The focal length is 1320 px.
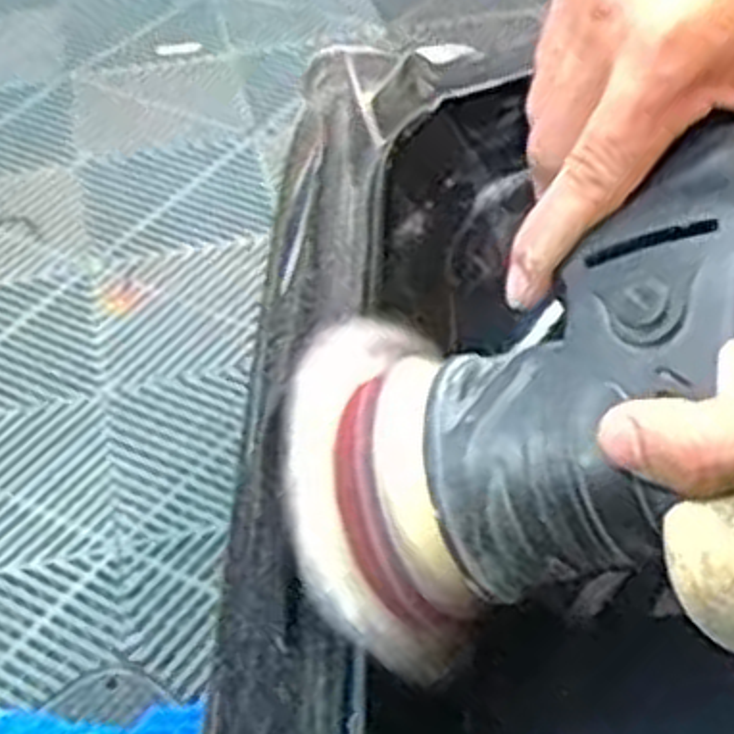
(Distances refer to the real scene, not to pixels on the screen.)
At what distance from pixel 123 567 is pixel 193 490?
91 millimetres

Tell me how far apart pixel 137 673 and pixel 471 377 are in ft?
2.054

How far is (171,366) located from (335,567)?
84.4cm

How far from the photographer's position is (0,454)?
3.756ft

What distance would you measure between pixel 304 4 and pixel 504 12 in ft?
0.815

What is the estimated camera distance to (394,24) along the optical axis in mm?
1683

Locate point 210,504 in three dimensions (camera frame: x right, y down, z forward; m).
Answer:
(-0.127, 0.112, 1.076)

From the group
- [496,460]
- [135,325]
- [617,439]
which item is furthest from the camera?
[135,325]

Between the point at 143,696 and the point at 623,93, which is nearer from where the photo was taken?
the point at 623,93

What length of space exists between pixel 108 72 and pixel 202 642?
84.4 cm

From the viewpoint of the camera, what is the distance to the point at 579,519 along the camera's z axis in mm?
359

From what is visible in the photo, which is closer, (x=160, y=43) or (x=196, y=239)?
(x=196, y=239)

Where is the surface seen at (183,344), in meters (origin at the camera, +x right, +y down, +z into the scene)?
(-0.167, -0.019, 1.227)

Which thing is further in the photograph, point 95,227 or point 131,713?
point 95,227

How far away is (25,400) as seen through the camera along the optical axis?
3.915 ft

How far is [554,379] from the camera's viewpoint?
0.364m

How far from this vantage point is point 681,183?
0.379 meters

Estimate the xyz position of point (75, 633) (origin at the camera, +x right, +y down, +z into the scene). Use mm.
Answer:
(-216, 199, 986)

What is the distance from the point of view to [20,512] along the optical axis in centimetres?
108.6

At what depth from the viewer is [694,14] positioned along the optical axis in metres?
0.366

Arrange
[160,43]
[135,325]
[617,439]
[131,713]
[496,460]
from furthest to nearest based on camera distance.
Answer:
[160,43]
[135,325]
[131,713]
[496,460]
[617,439]

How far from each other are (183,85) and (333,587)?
124.3 centimetres

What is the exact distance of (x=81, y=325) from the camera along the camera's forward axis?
1.258m
